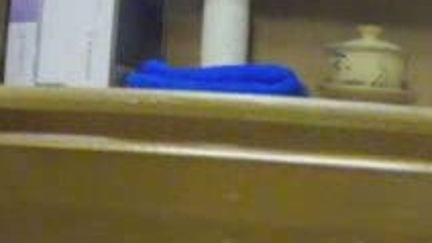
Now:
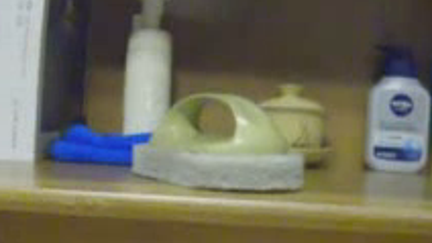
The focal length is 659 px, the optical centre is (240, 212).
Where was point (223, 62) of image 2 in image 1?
[303, 11]
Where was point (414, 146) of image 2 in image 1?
out of view
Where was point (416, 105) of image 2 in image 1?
out of view
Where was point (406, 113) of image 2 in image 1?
out of view
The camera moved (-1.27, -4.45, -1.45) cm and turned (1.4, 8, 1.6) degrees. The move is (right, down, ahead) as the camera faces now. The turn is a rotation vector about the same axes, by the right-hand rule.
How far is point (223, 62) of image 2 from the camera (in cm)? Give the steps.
Same point in image 1: (303, 11)
Lens distortion: too large to triangulate
Depth by eye ≈ 65.4 cm
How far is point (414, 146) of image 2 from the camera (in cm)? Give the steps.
Same point in image 1: out of view, so can't triangulate
Depth by eye ≈ 62.3 cm
